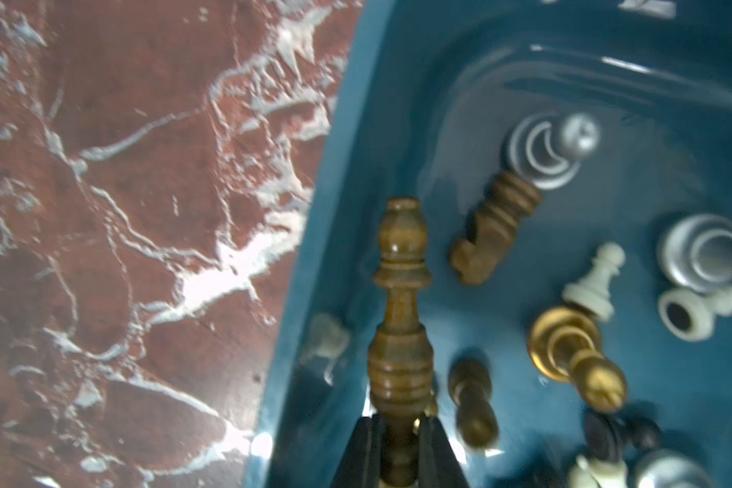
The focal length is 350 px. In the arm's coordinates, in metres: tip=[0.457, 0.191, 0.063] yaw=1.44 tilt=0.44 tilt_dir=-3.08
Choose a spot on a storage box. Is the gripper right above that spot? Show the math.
Storage box: at (606, 38)
Spot straight below the gripper: (397, 433)
Gap right in the picture ~ 0.065 m
Gap up in the picture ~ 0.110 m
Picture right, in the arm's axes = (cos(yaw), sin(yaw)) = (cos(1.44), sin(1.44)) = (0.130, 0.991)
Picture up, in the arm's axes = (-sin(yaw), cos(yaw)) = (-0.991, 0.130)
Move = gap right * picture right + gap up * picture up = 0.065 * (0.130, 0.991) + 0.110 * (-0.991, 0.130) = (-0.101, 0.079) m
Target = tip + move = (0.457, 0.191) + (-0.101, 0.079) = (0.356, 0.270) m
Length of the move = sqrt((-0.101)**2 + 0.079**2) = 0.128 m
Lined up (within 0.02 m)? 0.128 >= 0.02, so no
